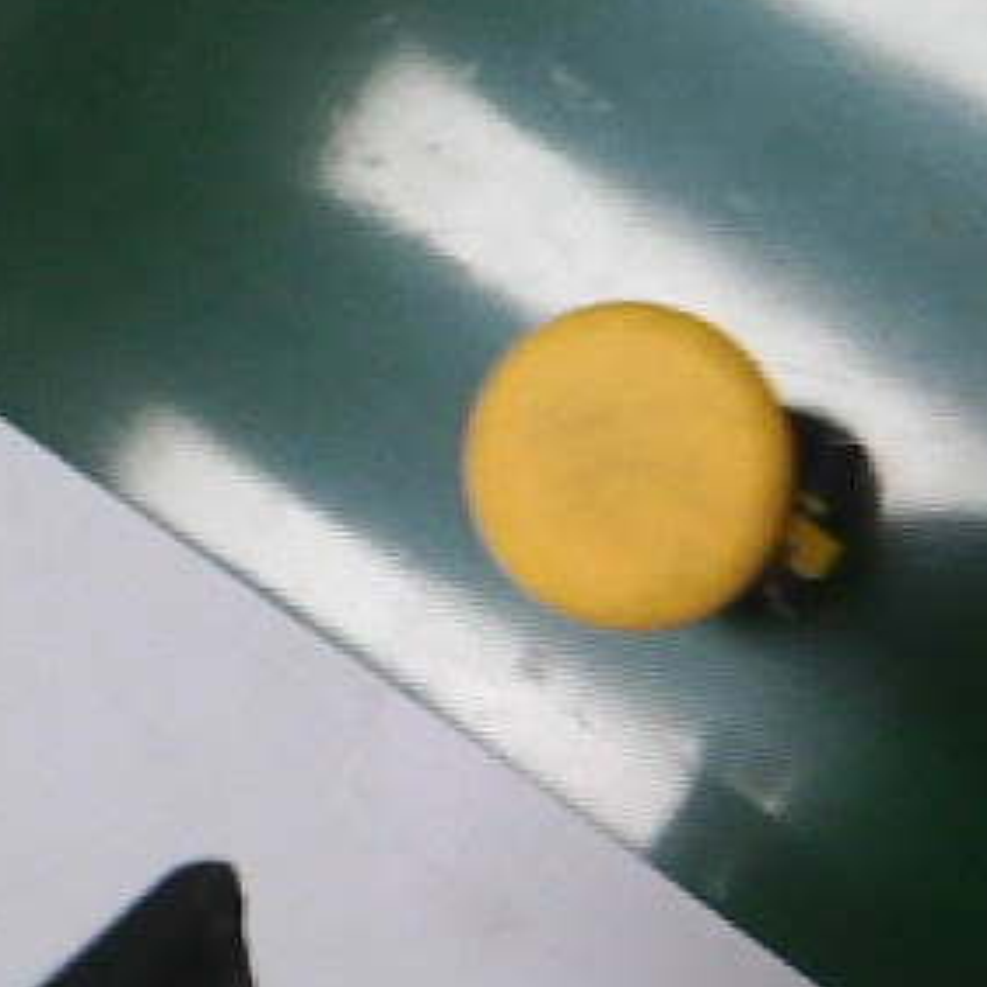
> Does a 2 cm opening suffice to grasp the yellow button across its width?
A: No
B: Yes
A: No
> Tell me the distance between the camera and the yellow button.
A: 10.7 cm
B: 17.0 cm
B: 17.0 cm
